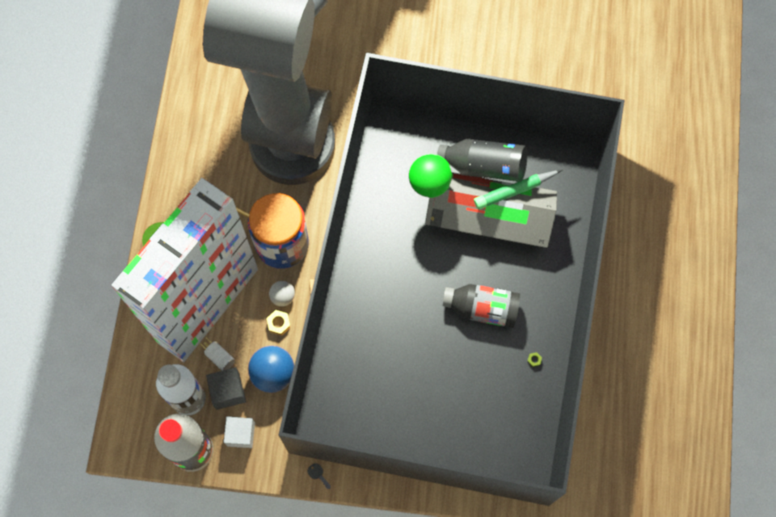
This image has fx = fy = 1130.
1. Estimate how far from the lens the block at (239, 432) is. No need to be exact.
approximately 1.7 m
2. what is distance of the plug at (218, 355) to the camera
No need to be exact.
approximately 1.7 m
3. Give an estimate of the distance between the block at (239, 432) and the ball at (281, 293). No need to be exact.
approximately 0.2 m
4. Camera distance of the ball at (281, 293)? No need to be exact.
approximately 1.8 m
